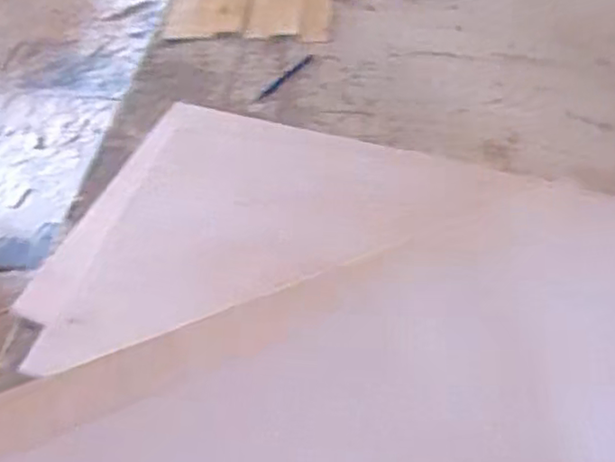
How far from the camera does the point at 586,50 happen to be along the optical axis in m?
1.09

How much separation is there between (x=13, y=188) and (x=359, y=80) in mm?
1499

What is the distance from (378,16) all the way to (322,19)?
0.11 metres

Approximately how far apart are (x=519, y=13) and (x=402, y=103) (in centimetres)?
38.7

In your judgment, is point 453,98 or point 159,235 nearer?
point 159,235

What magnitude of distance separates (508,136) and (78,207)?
2.110 feet

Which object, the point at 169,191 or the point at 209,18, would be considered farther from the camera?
the point at 209,18

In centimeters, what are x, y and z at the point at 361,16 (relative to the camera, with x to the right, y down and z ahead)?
(10.3, -41.1, 117.7)

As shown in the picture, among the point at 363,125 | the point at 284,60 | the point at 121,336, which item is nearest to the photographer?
the point at 121,336

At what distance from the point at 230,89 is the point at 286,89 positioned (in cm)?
9.2

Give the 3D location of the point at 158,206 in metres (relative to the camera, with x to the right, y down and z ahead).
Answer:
(-0.202, -0.034, 0.829)

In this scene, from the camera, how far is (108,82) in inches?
92.11

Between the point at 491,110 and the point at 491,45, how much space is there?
0.22 meters

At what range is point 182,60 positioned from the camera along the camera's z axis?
105.0cm

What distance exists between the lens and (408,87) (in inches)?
39.73

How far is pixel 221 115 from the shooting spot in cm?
96.7

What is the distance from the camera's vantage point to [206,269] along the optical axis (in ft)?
2.56

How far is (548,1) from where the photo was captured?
1.18 meters

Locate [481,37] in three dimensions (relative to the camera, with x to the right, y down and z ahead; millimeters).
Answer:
(327, -362, 1147)

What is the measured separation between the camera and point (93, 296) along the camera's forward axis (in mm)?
753

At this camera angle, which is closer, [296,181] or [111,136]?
[296,181]

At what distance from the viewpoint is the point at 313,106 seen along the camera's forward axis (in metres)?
0.99

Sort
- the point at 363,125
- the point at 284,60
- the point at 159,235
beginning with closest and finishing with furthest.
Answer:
the point at 159,235
the point at 363,125
the point at 284,60
